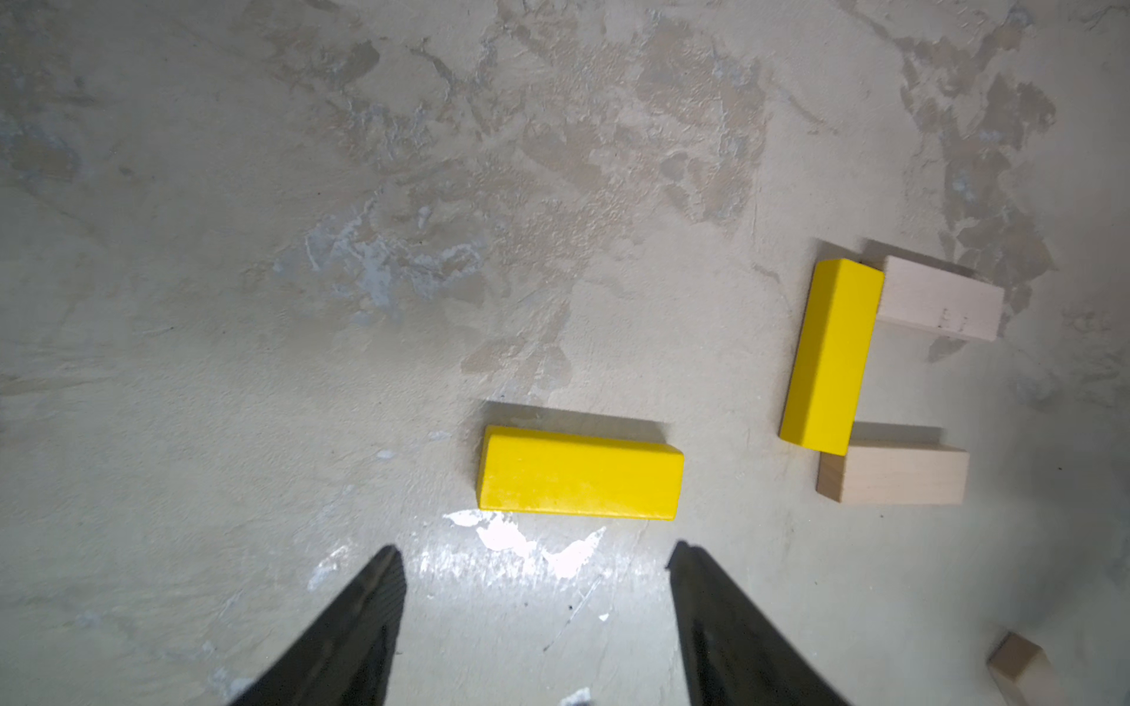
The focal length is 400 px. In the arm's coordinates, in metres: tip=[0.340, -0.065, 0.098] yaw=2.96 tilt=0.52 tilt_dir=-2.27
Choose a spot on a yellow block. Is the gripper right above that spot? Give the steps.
Yellow block: pixel (559, 474)
Going straight down, the gripper lands at: (505, 471)
Gap right in the image ~ 0.023 m
Gap up in the image ~ -0.003 m
Image right, in the arm's axes = (cos(yaw), sin(yaw)) = (cos(2.96), sin(2.96)) = (-0.984, 0.181)
Image up, in the arm's axes = (-sin(yaw), cos(yaw)) = (-0.181, -0.984)
Move = gap right * image right + gap up * image up = 0.023 * (-0.984, 0.181) + (-0.003) * (-0.181, -0.984) = (-0.022, 0.007) m
New position = tip + move = (0.340, -0.065) + (-0.022, 0.007) = (0.318, -0.058) m
Length of the move = sqrt((-0.022)**2 + 0.007**2) = 0.023 m
Lined up (within 0.02 m)? 0.023 >= 0.02, so no
